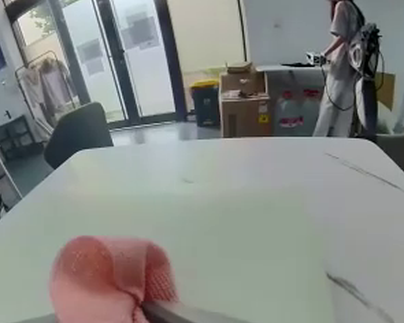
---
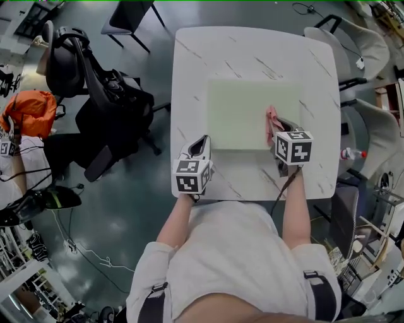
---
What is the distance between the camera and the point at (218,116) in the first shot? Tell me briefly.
Estimated at 2.88 m.
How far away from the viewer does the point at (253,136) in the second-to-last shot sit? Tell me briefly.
Somewhere near 2.27 m.
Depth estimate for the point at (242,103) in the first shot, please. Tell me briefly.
Looks like 2.14 m.
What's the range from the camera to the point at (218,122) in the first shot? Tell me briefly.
I'd say 2.92 m.
